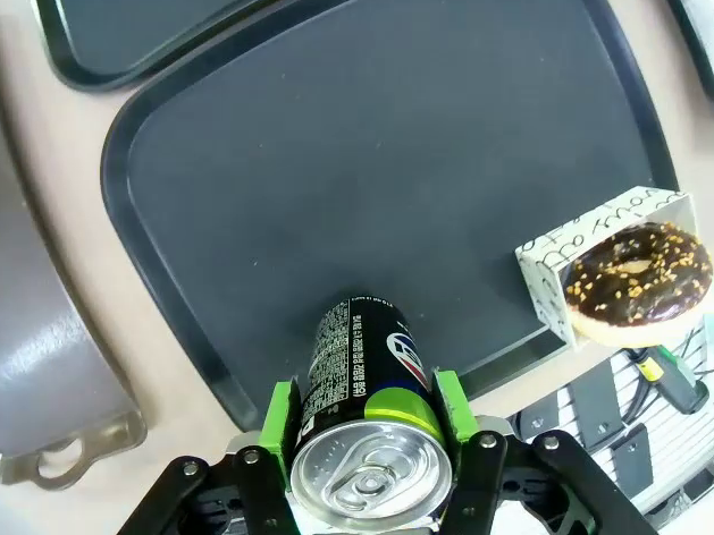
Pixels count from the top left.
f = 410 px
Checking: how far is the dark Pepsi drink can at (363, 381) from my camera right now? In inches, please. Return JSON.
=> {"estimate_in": 5.4}
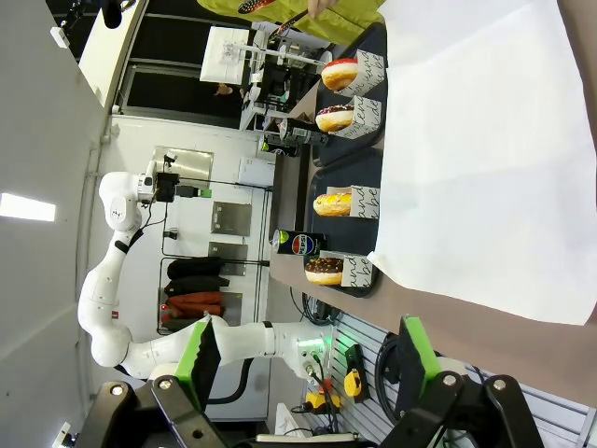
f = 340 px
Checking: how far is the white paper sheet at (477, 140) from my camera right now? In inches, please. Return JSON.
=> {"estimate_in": 12.8}
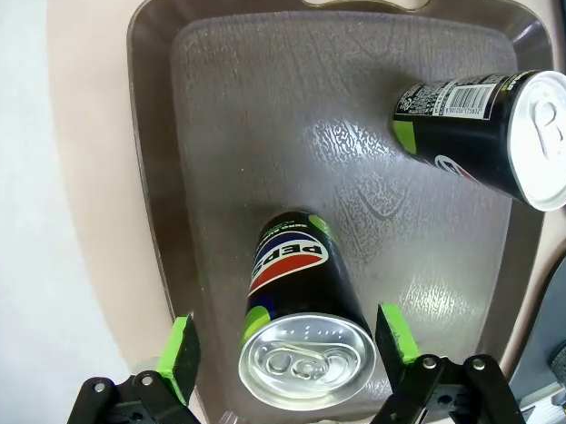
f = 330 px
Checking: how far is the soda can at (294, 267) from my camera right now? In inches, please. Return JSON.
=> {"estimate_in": 5.6}
